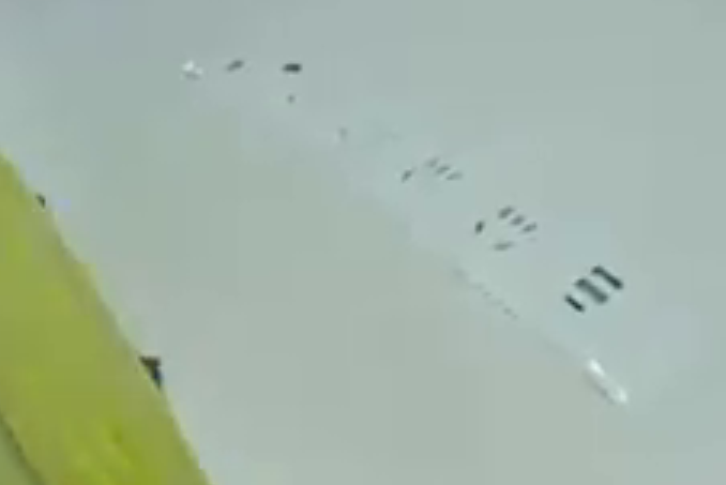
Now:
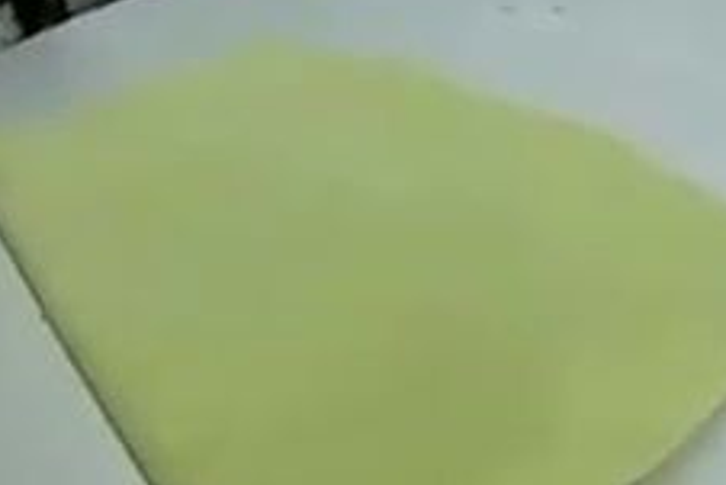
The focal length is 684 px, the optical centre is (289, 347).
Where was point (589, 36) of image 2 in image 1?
[305, 121]
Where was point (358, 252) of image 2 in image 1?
out of view
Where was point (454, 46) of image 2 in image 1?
[129, 139]
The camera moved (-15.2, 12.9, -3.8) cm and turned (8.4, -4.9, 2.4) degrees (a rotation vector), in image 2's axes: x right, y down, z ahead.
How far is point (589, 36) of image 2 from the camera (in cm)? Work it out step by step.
In image 1: (305, 121)
Lens distortion: too large to triangulate
Depth by eye ≈ 35.5 cm
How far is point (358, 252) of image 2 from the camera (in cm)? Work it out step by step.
In image 1: out of view, so can't triangulate
Depth by eye ≈ 22.5 cm
